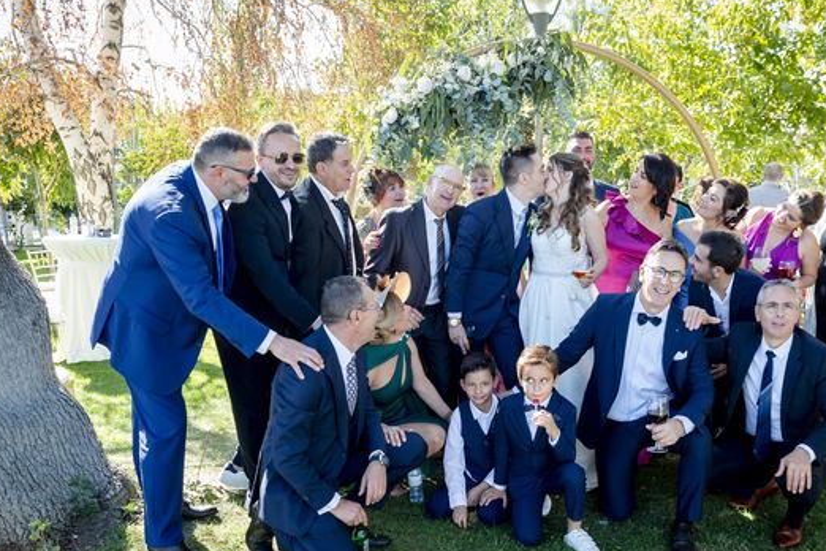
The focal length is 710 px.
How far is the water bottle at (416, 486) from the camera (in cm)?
435.9
